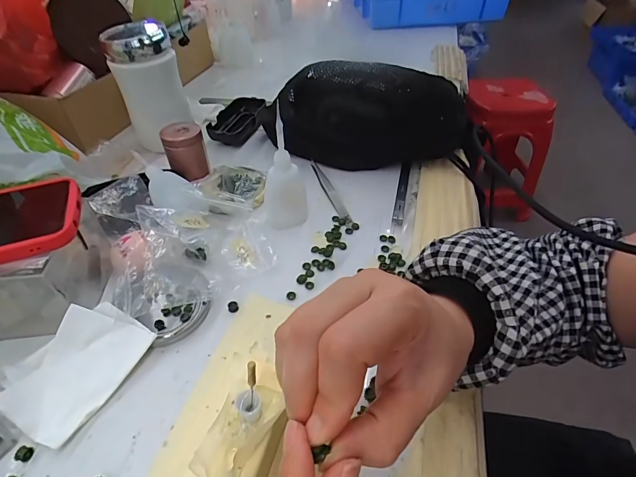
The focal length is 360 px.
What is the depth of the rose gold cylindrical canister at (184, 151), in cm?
42.7
